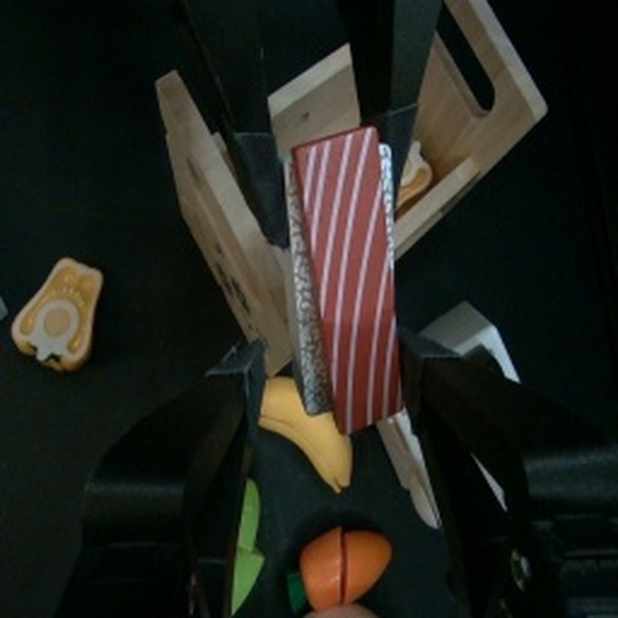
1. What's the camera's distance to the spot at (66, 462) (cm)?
Close to 26.7 cm.
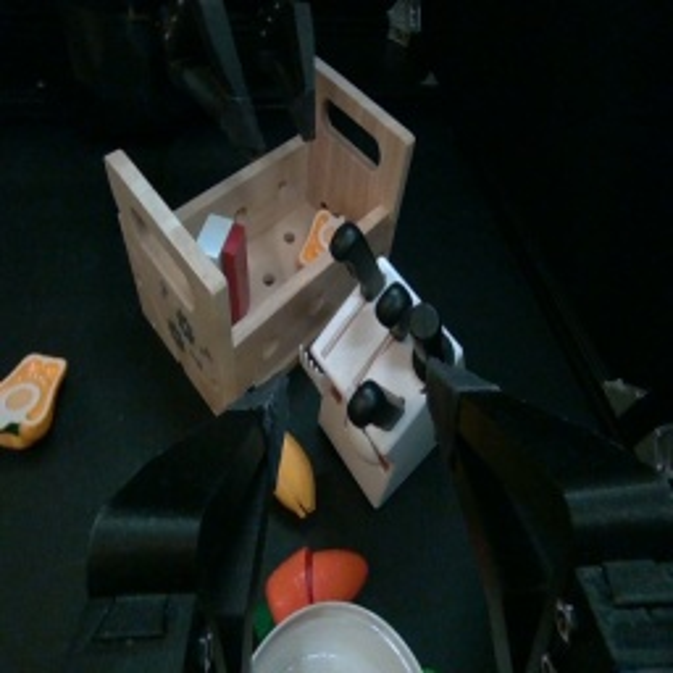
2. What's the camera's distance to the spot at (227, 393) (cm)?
Close to 32.0 cm.
